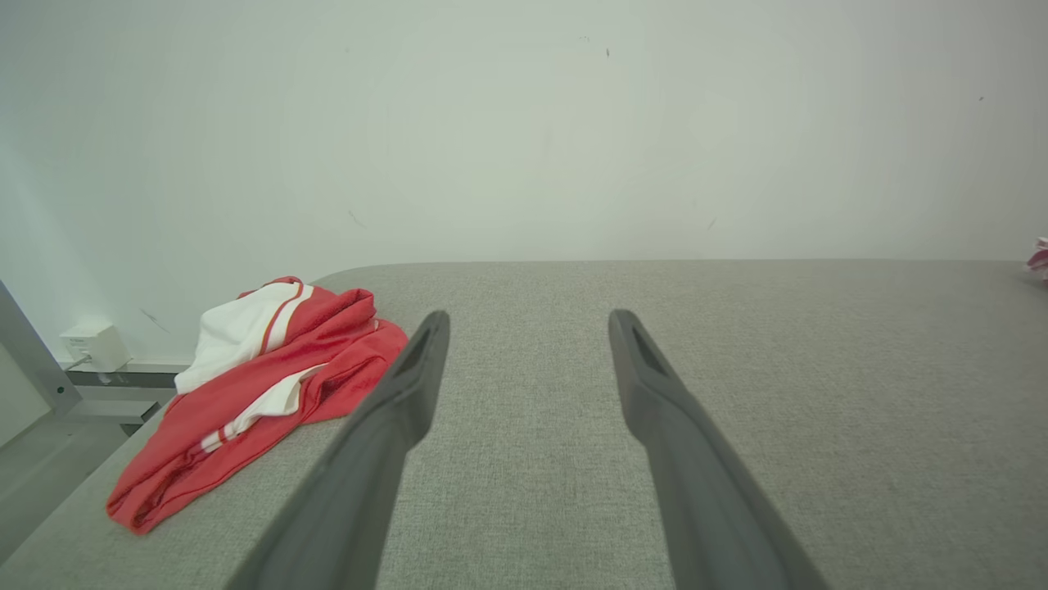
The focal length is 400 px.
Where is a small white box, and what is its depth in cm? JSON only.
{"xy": [94, 344], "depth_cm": 72.4}
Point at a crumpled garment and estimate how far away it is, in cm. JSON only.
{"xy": [262, 385], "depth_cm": 26.9}
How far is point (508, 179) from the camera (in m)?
0.611
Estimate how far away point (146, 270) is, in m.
0.695
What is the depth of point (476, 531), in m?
0.202
